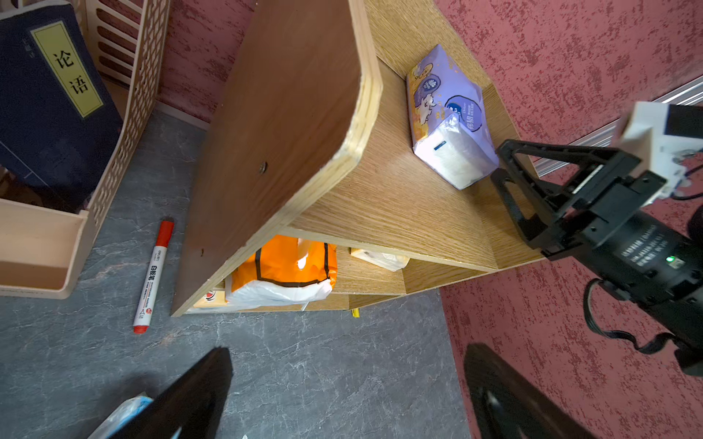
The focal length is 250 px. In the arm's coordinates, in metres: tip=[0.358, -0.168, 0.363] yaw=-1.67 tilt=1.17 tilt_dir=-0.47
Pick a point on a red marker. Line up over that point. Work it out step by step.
Red marker: at (142, 317)
Going straight down, the gripper lands at: (176, 377)
Offset right in the image: about -0.058 m
Offset up in the image: about 0.060 m
Image right, in the arm's axes = (cos(yaw), sin(yaw)) = (cos(-1.67), sin(-1.67)) = (-0.099, -0.995)
Image up, in the arm's axes = (-sin(yaw), cos(yaw)) = (0.995, -0.099)
Move = offset right * image right + offset up * image up = -0.058 * (-0.099, -0.995) + 0.060 * (0.995, -0.099) = (0.065, 0.052) m
Goal = tip + move = (0.358, -0.168) + (0.065, 0.052) = (0.423, -0.116) m
Length of the move = sqrt(0.065^2 + 0.052^2) = 0.083 m
Already lined up (within 0.02 m)? 0.083 >= 0.02, so no
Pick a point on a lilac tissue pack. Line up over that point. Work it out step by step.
Lilac tissue pack: at (452, 143)
Going straight down, the gripper lands at: (176, 377)
Offset right in the image: about 0.136 m
Offset up in the image: about 0.195 m
Image right, in the arm's axes = (cos(yaw), sin(yaw)) = (cos(-1.67), sin(-1.67)) = (-0.099, -0.995)
Image up, in the arm's axes = (-sin(yaw), cos(yaw)) = (0.995, -0.099)
Move = offset right * image right + offset up * image up = 0.136 * (-0.099, -0.995) + 0.195 * (0.995, -0.099) = (0.181, -0.155) m
Goal = tip + move = (0.358, -0.168) + (0.181, -0.155) = (0.539, -0.323) m
Length of the move = sqrt(0.181^2 + (-0.155)^2) = 0.238 m
Already lined up (within 0.02 m)? 0.238 >= 0.02, so no
